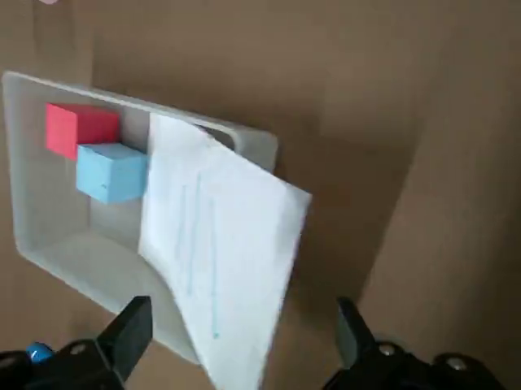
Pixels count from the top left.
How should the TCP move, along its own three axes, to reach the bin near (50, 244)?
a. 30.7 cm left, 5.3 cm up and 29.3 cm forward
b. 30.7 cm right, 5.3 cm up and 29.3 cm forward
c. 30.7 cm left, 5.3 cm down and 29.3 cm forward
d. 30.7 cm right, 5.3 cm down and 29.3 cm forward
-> c. 30.7 cm left, 5.3 cm down and 29.3 cm forward
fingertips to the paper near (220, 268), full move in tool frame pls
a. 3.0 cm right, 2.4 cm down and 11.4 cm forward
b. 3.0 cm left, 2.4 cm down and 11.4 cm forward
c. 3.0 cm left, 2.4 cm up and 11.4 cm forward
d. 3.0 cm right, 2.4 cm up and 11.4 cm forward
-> b. 3.0 cm left, 2.4 cm down and 11.4 cm forward
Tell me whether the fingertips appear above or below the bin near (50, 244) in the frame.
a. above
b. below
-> b. below
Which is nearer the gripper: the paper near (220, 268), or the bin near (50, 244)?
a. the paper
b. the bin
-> a. the paper
